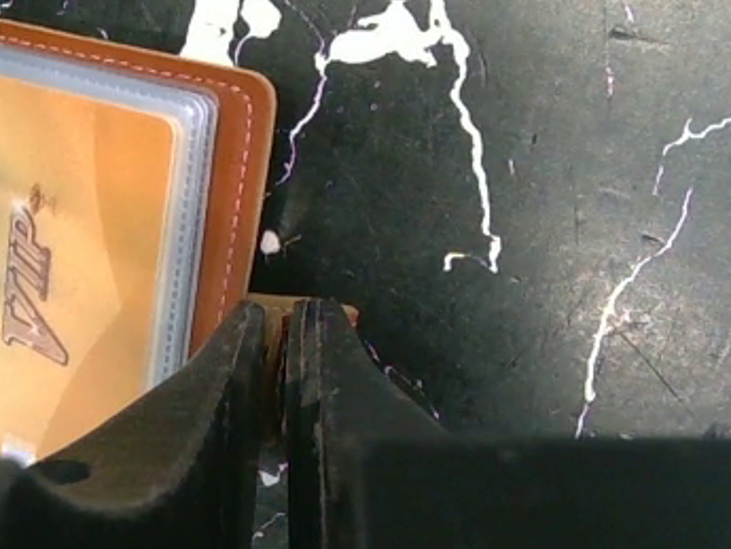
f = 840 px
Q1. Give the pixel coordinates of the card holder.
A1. (242, 140)

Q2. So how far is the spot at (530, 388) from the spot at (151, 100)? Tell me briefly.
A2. 0.090 m

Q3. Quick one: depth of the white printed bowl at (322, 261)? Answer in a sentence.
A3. I don't see any white printed bowl in this image.

